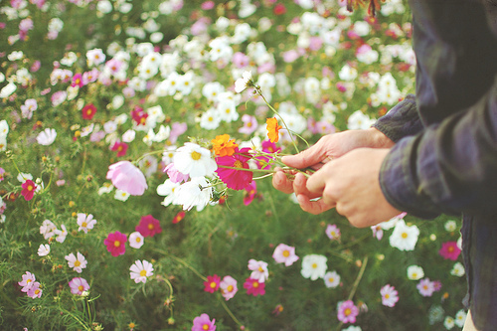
Estimate the real-world distance between the spot at pixel [490, 54] and the deep pink flower seen at [235, 174]. -> 394 mm.
The deep pink flower seen at [235, 174] or the spot at pixel [490, 54]: which one is farther away from the camera? -> The deep pink flower seen at [235, 174].
At what distance from the camera does the white cosmos flower seen at [194, 160] appear? -> 692 mm.
How far off is the spot at pixel [485, 54] from whoever took this picture? -> 608 mm.
